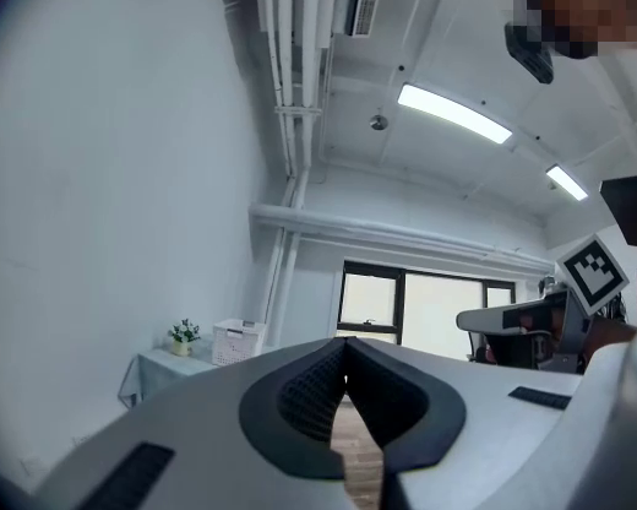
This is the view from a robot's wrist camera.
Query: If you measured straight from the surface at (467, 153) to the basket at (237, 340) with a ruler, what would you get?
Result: Roughly 3.38 m.
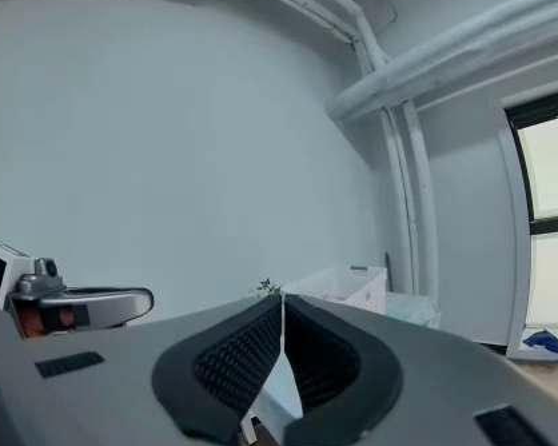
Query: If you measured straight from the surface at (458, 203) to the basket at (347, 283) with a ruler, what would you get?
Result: Roughly 1.08 m.
